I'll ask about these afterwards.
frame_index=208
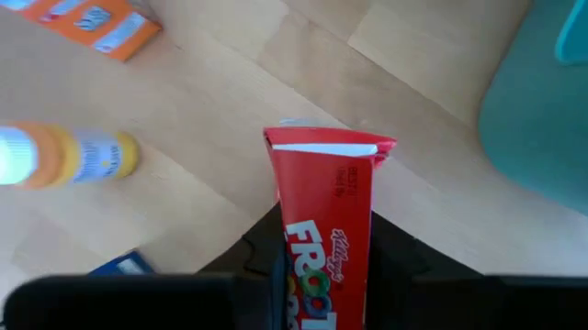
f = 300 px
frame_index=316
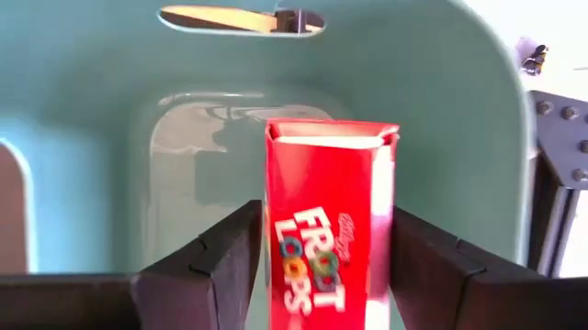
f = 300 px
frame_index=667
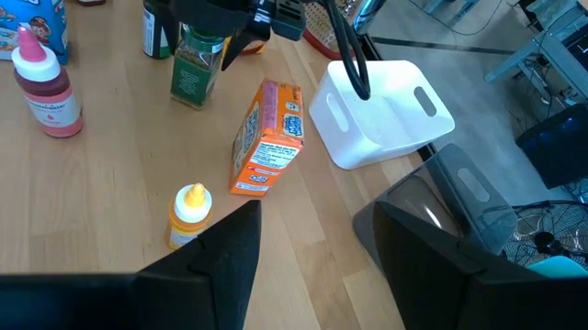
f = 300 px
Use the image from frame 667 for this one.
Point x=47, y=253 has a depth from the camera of 25 cm.
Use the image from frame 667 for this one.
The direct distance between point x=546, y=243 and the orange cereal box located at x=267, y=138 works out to 167 cm.
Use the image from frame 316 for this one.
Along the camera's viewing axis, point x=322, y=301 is 8 cm out.
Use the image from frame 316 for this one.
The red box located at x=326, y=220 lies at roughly 8 cm from the camera.
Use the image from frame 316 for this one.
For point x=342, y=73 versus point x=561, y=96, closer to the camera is point x=342, y=73.
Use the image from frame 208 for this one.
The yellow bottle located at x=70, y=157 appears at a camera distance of 16 cm.
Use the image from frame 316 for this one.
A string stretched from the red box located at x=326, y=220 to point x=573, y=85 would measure 25 cm.
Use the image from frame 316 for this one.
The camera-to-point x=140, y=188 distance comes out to 20 cm.
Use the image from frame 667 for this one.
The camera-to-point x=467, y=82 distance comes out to 255 cm.
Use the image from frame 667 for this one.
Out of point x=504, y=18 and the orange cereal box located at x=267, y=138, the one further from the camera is point x=504, y=18.
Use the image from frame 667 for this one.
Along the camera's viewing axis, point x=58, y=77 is 25 cm out.
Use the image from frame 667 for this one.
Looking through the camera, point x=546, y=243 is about 136 cm away.
